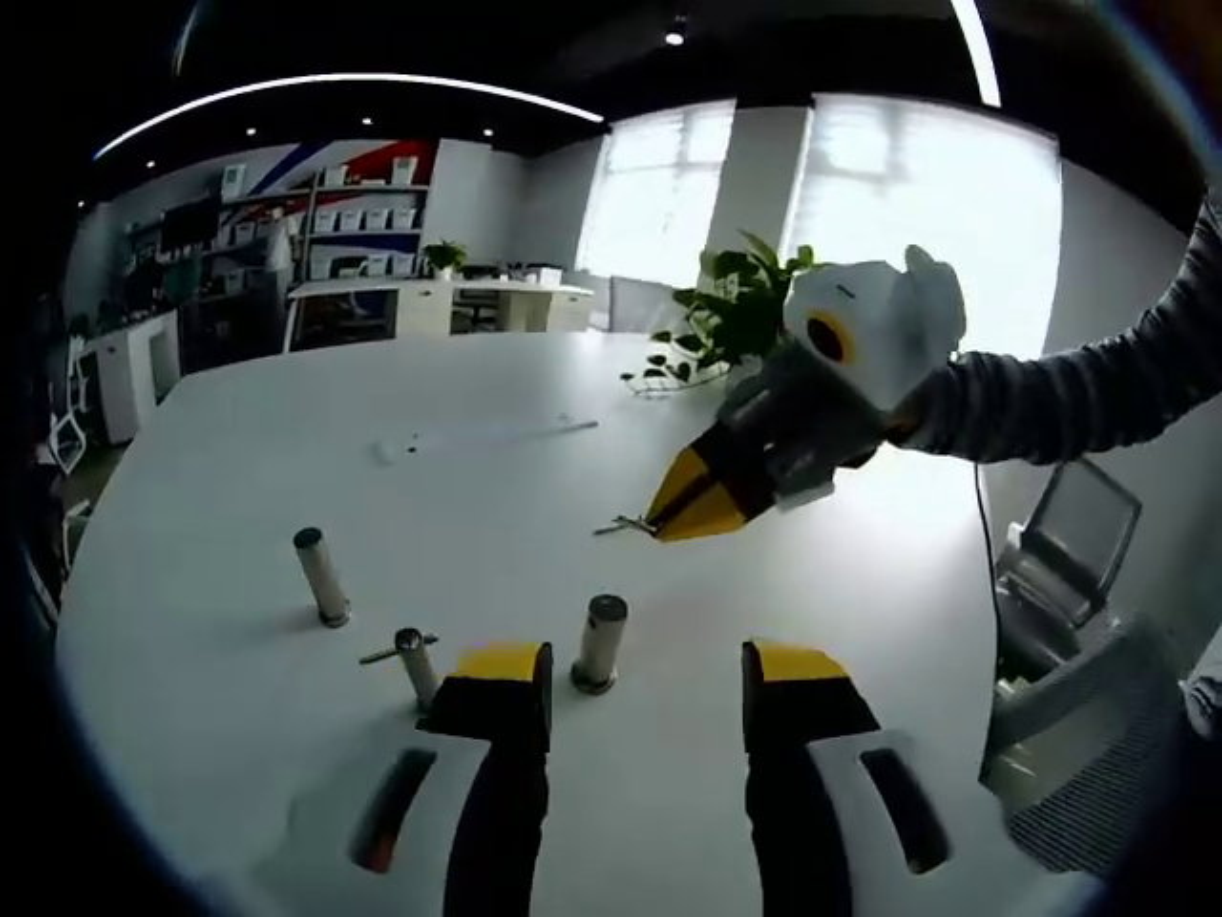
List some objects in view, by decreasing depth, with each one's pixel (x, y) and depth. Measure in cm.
green potted plant: [445, 256]; 263.9 cm
white desk: [422, 306]; 237.4 cm
green potted plant: [736, 319]; 73.6 cm
metal cylinder: [594, 671]; 20.1 cm
metal cylinder: [310, 547]; 16.5 cm
metal cylinder: [411, 646]; 13.9 cm

